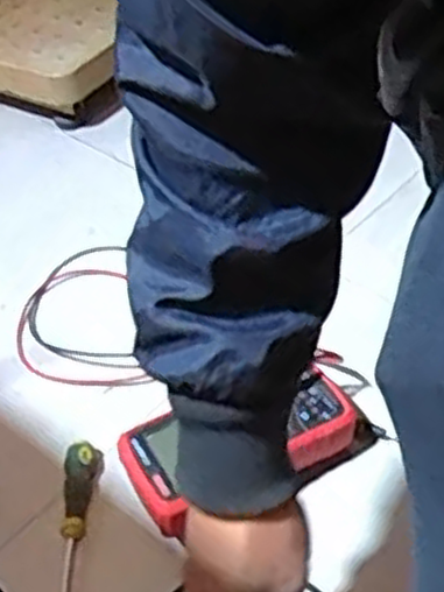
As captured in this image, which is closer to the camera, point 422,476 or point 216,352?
point 422,476

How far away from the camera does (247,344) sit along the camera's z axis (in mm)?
440

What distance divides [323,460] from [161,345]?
309 millimetres

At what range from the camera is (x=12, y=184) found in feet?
3.569

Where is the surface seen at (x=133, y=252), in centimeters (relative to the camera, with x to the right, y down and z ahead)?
(-4.7, -2.4, 46.3)

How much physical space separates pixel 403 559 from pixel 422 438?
382mm

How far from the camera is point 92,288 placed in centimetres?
95.4

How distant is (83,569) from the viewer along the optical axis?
0.696 metres

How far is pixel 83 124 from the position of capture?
1154 mm

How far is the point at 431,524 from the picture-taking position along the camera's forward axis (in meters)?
0.321

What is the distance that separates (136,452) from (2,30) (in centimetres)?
71.3

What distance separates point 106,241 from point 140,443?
0.351 m

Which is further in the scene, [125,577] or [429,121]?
[125,577]

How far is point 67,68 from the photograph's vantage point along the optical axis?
43.52 inches

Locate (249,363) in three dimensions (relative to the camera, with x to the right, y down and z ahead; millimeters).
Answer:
(14, 33, 439)

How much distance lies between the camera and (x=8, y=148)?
114.1cm

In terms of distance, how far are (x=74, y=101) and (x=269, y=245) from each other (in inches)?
30.38

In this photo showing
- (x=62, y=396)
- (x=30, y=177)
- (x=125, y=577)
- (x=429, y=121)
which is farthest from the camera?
(x=30, y=177)

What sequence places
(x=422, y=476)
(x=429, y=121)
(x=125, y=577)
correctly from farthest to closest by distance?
(x=125, y=577) > (x=429, y=121) > (x=422, y=476)

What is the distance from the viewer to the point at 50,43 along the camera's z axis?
113.0 centimetres

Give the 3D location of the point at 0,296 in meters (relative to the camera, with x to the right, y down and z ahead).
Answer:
(-0.238, -0.002, 0.946)

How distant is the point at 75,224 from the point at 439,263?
715 mm

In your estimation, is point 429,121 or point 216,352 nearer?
point 216,352
